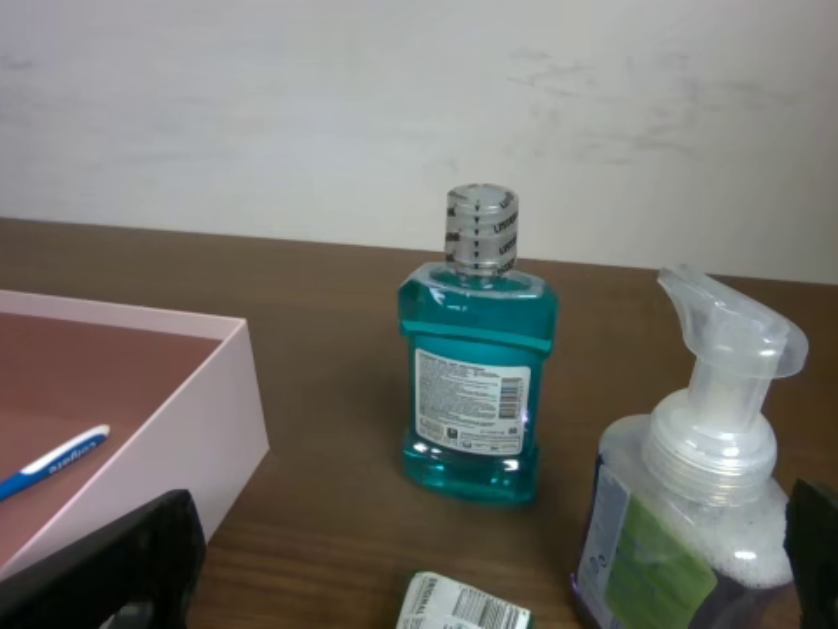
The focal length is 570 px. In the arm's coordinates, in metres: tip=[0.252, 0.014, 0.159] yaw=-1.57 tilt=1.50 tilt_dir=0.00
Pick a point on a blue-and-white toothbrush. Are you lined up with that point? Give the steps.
Blue-and-white toothbrush: pixel (72, 451)
Spot straight below the gripper: below the image
Gap right in the image ≈ -0.229 m
Gap up in the image ≈ 0.182 m
Image right, in the arm's axes = (cos(yaw), sin(yaw)) = (cos(-1.57), sin(-1.57)) = (0.001, -1.000)
Image up, in the arm's axes = (-sin(yaw), cos(yaw)) = (1.000, 0.001)
Move = gap right * image right + gap up * image up = -0.229 * (0.001, -1.000) + 0.182 * (1.000, 0.001) = (0.182, 0.229) m
New position = tip + move = (0.252, 0.014) + (0.182, 0.229) = (0.434, 0.243) m
Length of the move = sqrt(0.182^2 + 0.229^2) = 0.293 m
Lined up (within 0.02 m)? 0.293 >= 0.02, so no
